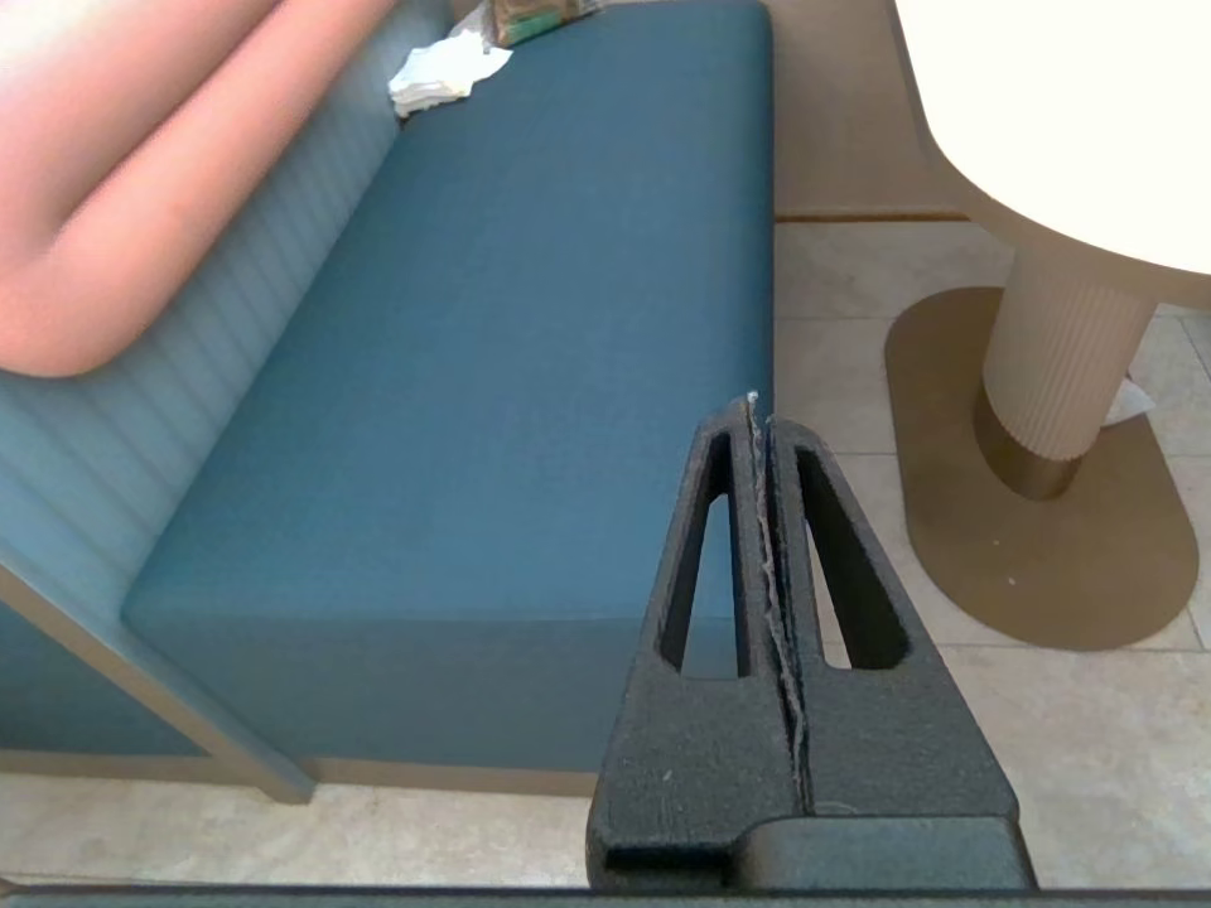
Measure the width of the table leg @ x=1048, y=527 from the image. Give it in meters. Return JSON. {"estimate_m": 0.40}
What distance separates the table leg @ x=1048, y=527 from the camera? Give it in meters. Return JSON. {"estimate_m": 1.17}
